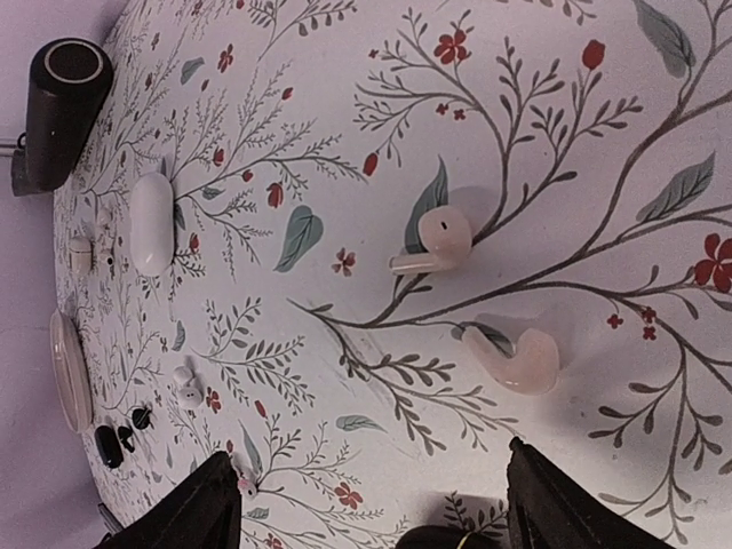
Relative to the gripper, is the black cylinder @ <72, 74> on the left? Write 1 for yes and 0 for no. -> 1
Given the gripper's current pointing direction, how far ahead of the fingertips is the black cylinder @ <72, 74>? Round it. -> about 28 centimetres
Looking at the gripper, is the white earbud @ <443, 228> off to its left or its right? -> right
